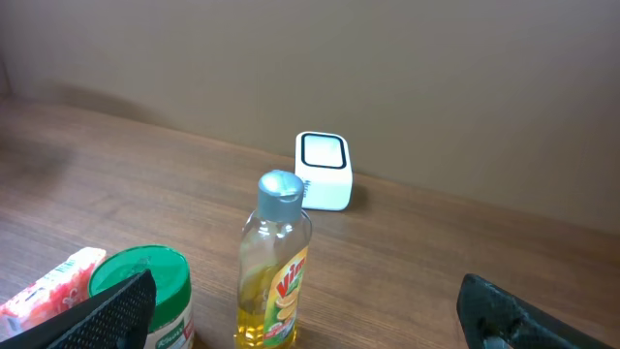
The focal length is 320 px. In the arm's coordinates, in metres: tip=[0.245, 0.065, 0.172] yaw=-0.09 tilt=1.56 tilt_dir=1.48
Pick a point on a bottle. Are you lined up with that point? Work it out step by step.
Bottle: at (278, 226)
Going straight down, the gripper lands: below the image
Gap right in the image ≈ -0.012 m
Gap up in the image ≈ 0.103 m
Image right, in the arm's axes = (cos(yaw), sin(yaw)) = (cos(-0.09), sin(-0.09)) = (0.996, -0.090)
Image up, in the arm's axes = (-sin(yaw), cos(yaw)) = (0.090, 0.996)
Move = gap right * image right + gap up * image up = -0.012 * (0.996, -0.090) + 0.103 * (0.090, 0.996) = (-0.003, 0.104) m
Goal = tip + move = (0.245, 0.065) + (-0.003, 0.104) = (0.242, 0.169) m
Length of the move = sqrt((-0.003)^2 + 0.104^2) = 0.104 m
Lined up (within 0.02 m)? 0.104 >= 0.02, so no
